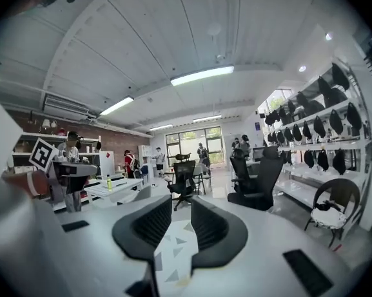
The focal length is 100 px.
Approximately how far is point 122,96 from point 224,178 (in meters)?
4.290

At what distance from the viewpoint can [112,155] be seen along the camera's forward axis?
2.958 m

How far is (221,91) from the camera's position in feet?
8.290

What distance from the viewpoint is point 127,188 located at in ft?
3.912

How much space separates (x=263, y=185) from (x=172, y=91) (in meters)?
2.788

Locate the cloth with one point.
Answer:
(173, 254)

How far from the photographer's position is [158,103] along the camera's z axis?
9.392ft

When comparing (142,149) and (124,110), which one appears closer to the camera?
(124,110)

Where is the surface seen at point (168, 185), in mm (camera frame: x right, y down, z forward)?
(-371, 791, 1987)

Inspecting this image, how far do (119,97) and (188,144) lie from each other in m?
3.307

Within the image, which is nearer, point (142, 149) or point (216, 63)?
point (216, 63)

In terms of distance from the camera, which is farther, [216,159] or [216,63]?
[216,159]

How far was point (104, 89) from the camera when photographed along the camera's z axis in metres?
1.675

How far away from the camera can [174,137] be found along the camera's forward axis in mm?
4699

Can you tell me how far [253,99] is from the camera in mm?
2966

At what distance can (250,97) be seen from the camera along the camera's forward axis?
2836mm

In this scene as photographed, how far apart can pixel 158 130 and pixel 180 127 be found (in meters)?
1.198

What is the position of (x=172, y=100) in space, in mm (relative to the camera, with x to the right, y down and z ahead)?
(-415, -1491, 2835)
